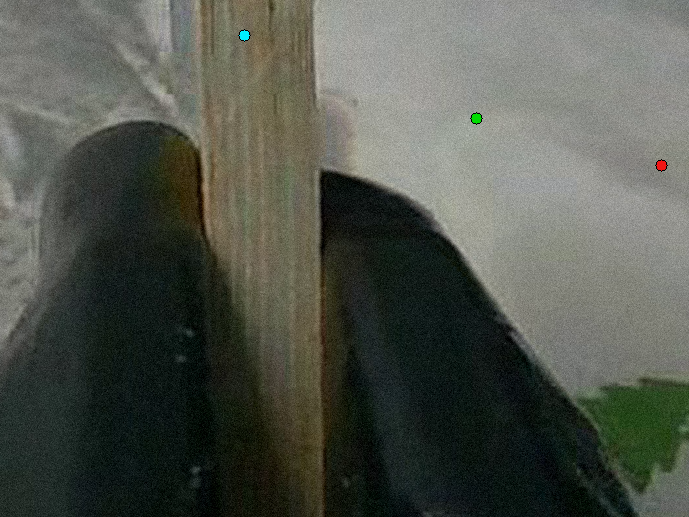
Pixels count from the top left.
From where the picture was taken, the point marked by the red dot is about 47.6 cm away.
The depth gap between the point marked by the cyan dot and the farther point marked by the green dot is 43.7 cm.
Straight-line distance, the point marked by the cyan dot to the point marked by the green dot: 44.5 cm.
